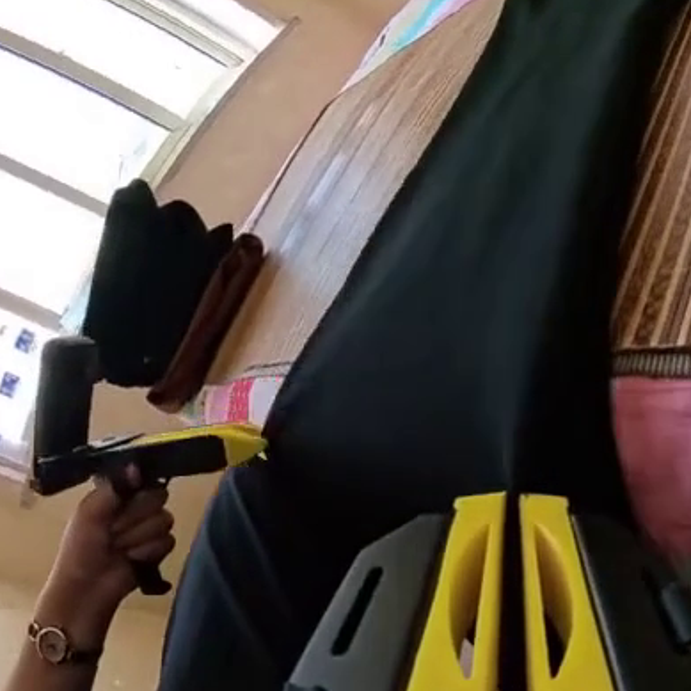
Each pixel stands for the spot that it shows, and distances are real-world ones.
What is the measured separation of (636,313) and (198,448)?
29.4 cm

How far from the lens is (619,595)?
70 millimetres

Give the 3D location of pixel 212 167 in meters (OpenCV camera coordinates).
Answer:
(-0.476, -0.622, 1.758)

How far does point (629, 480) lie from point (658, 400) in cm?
3.3

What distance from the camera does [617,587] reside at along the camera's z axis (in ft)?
0.235

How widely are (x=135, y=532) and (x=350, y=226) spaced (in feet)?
1.284

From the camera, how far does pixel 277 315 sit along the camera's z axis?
0.665m

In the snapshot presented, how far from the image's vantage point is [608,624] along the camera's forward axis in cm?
6.4

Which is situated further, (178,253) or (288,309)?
(178,253)

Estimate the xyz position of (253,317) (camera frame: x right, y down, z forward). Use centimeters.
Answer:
(-14.4, -4.7, 80.7)

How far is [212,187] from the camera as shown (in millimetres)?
1754

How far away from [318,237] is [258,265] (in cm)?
28.9

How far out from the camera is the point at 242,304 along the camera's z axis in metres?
0.933

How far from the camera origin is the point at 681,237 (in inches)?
7.39

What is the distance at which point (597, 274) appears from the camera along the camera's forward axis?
0.206m

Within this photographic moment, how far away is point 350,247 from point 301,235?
26.2 cm

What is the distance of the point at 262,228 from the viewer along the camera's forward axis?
3.793 feet

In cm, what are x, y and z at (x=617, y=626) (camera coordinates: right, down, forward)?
(4.3, 4.5, 6.3)

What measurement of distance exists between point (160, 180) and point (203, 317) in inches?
40.81
